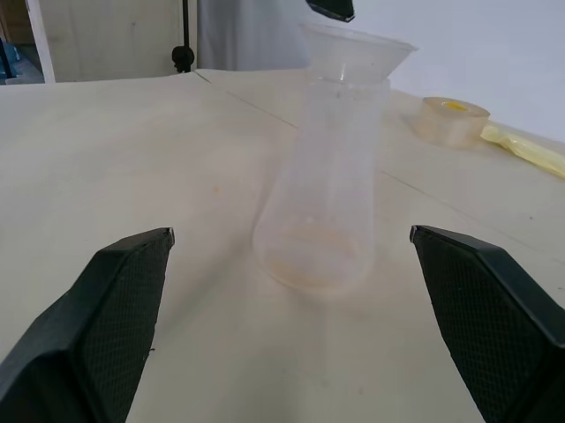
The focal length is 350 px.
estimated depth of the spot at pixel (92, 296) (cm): 6
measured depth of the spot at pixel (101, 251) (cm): 7
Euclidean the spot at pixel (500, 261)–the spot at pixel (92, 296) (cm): 8
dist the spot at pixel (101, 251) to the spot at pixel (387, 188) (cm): 33
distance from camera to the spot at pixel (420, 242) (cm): 10
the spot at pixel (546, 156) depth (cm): 48
